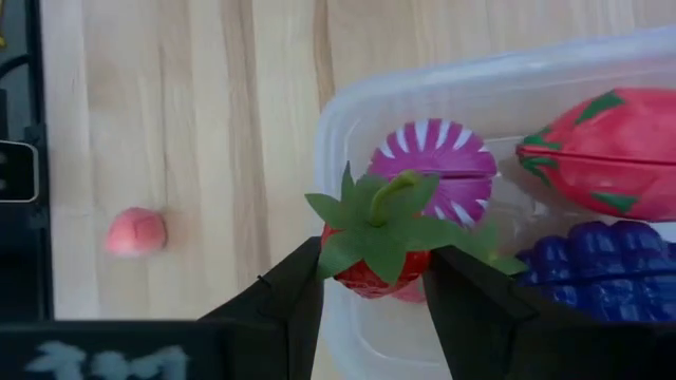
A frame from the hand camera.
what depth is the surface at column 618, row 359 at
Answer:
around 38 millimetres
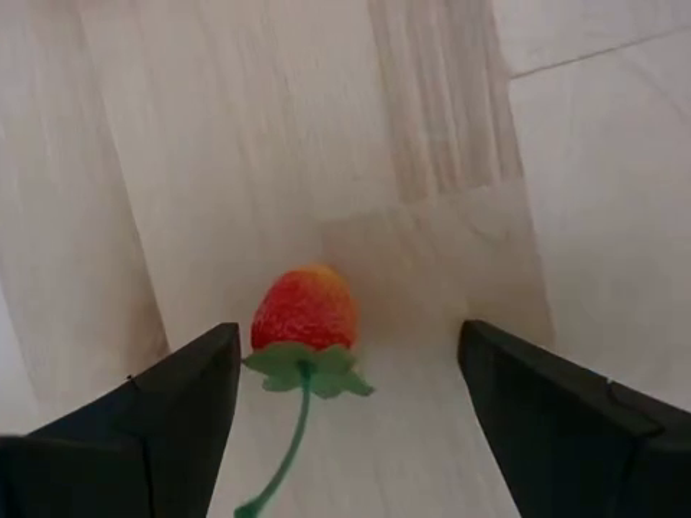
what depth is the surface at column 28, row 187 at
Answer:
around 116 millimetres
